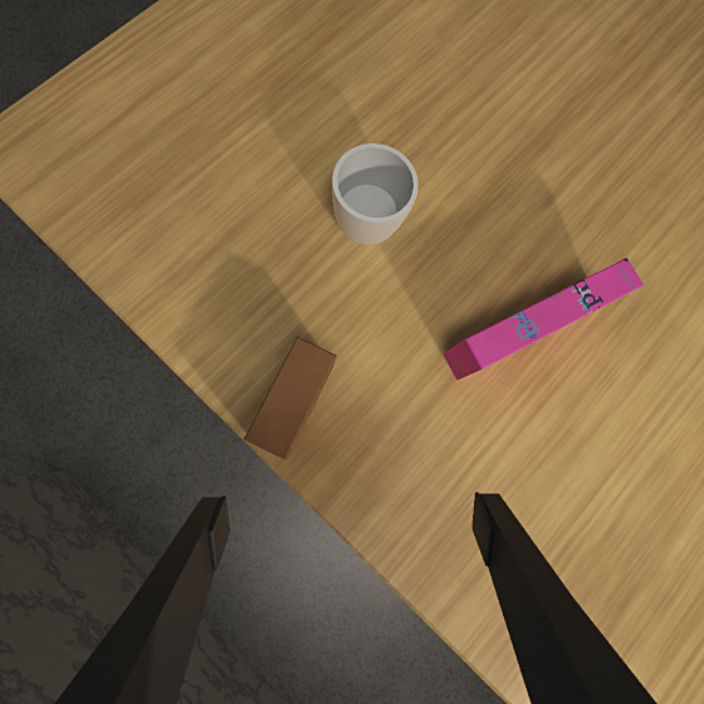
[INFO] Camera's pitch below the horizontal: 78°
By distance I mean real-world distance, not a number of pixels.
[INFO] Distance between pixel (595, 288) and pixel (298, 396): 7 inches
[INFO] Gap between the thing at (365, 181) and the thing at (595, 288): 3 inches
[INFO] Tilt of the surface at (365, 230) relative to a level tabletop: 86°
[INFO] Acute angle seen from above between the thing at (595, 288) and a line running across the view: 27°
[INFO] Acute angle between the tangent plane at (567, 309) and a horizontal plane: 0°
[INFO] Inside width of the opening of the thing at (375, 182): 2 inches
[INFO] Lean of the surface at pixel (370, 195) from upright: 90°
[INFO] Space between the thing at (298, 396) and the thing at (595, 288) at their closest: 3 inches
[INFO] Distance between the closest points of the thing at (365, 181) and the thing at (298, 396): 3 inches
